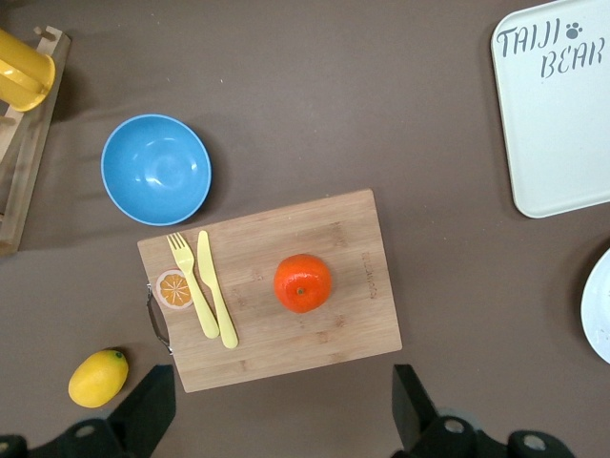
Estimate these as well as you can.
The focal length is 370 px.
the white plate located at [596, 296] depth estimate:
51.1 centimeters
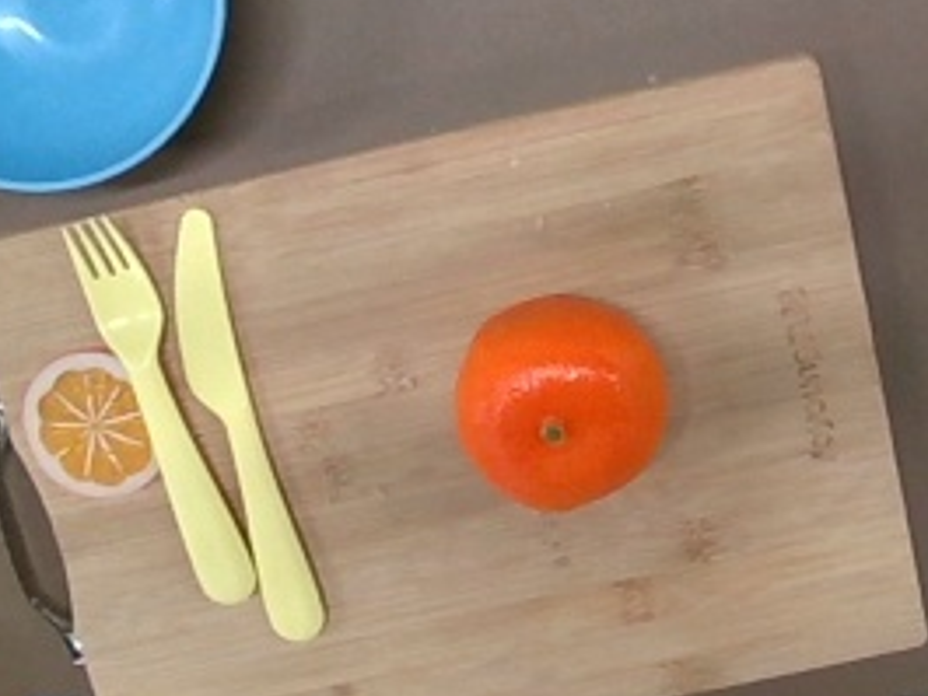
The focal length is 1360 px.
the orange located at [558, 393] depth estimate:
45.5 centimeters
